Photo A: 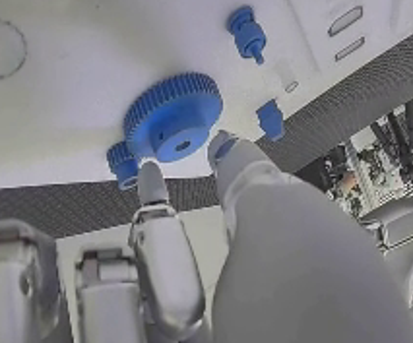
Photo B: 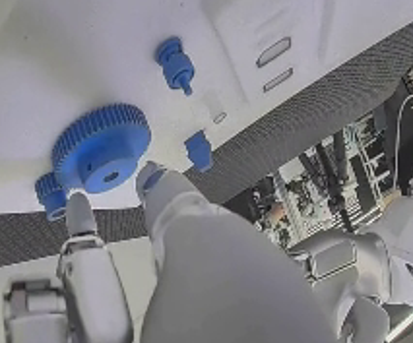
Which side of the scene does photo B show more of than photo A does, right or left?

Right.

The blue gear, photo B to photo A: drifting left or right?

Right.

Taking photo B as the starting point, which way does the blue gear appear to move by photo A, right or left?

Right.

